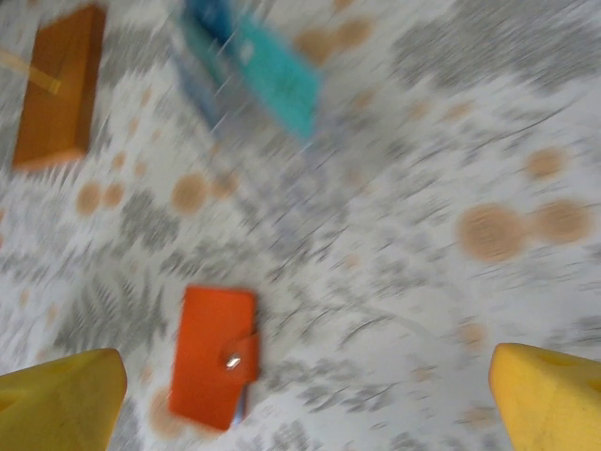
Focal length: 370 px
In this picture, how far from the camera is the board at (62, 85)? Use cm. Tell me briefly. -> Looks like 45.5 centimeters.
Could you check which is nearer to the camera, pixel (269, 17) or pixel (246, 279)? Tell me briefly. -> Pixel (246, 279).
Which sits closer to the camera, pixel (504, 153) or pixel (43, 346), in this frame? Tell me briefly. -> Pixel (504, 153), I think.
